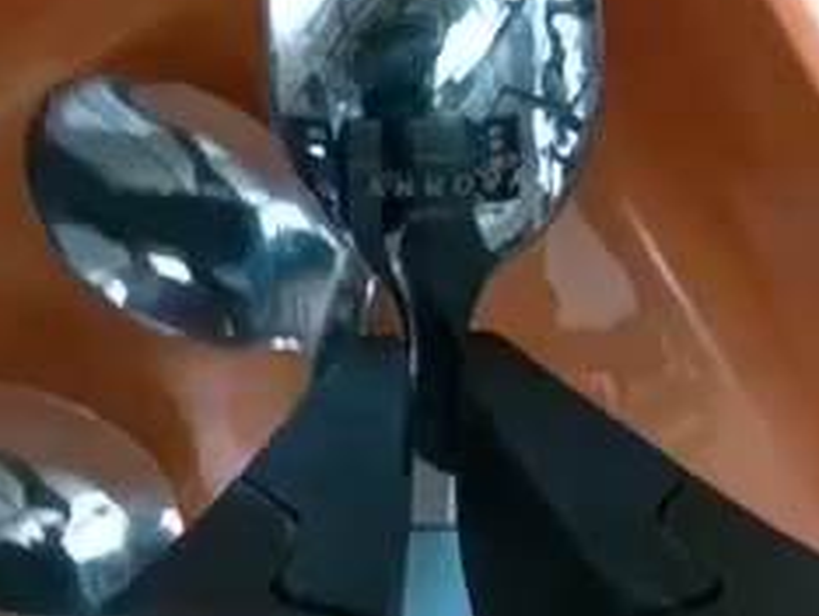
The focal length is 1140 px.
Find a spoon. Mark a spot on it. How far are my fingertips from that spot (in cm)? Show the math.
Where the fingertips would meet: at (438, 389), depth ≈ 11.0 cm
Spoon: at (180, 218), depth ≈ 12.8 cm
Ahead = object depth − fingertip depth = 12.8 − 11.0 = 1.8 cm
Right of the fingertips ≈ -2.7 cm
Down from the fingertips ≈ -1.6 cm
Straight-line distance = √(ahead² + right² + down²) = √(1.8² + (-2.7)² + (-1.6)²) = 3.6 cm
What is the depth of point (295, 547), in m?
0.064
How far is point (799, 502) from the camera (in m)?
0.145
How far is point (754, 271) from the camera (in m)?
0.133
